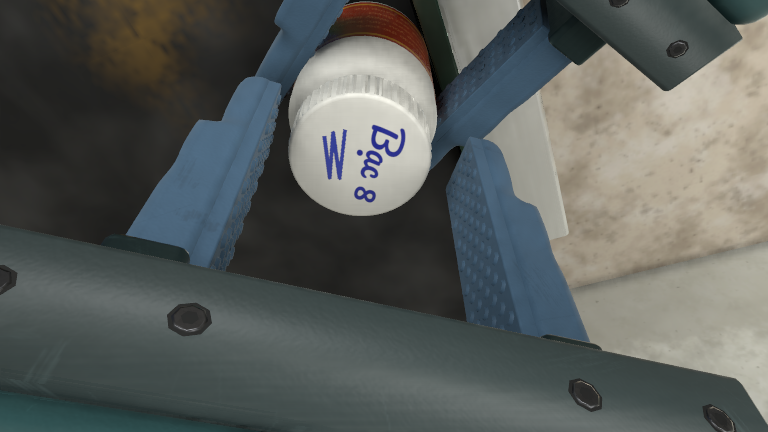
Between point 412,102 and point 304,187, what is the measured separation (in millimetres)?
39

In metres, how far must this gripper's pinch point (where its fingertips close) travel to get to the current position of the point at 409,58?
0.027

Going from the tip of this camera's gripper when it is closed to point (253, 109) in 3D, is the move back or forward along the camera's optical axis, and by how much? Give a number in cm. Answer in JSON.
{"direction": "back", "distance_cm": 2.7}

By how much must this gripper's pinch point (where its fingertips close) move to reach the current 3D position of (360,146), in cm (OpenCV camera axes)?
(-0.2, 0.4, -1.3)

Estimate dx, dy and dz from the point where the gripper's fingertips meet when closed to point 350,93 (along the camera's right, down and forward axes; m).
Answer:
(-0.004, -0.008, -0.022)

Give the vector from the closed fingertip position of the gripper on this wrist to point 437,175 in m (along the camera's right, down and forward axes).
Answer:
(0.028, 0.004, 0.080)

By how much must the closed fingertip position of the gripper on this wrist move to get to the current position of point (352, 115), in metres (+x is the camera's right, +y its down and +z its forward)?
(-0.004, -0.003, -0.019)

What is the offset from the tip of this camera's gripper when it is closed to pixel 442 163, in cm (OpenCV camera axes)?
(3.0, -0.1, 7.6)

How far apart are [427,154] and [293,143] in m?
0.036

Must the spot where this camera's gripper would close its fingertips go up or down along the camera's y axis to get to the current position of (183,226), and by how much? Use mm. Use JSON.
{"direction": "down", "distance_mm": 24}

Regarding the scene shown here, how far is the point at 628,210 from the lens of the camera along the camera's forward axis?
1.440 metres

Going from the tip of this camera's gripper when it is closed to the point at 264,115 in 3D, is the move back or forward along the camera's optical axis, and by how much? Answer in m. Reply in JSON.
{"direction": "back", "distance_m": 0.027}

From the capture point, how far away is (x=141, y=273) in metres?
0.061

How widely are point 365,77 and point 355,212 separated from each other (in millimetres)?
39

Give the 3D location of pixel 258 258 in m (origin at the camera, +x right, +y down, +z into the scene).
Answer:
(-0.064, 0.022, 0.262)

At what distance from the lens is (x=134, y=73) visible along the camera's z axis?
0.202 metres

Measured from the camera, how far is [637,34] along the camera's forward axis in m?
0.122

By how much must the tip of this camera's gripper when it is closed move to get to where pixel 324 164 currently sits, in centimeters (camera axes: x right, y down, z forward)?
(-1.2, 0.8, -1.0)

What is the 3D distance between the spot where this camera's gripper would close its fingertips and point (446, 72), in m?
0.058

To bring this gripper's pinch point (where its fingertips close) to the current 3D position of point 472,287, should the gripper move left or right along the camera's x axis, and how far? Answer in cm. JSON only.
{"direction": "right", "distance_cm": 2.5}
